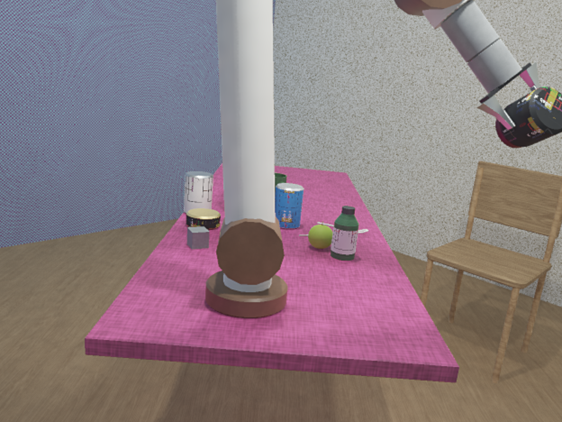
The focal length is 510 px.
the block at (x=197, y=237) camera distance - 112 cm.
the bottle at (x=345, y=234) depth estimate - 112 cm.
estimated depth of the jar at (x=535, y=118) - 78 cm.
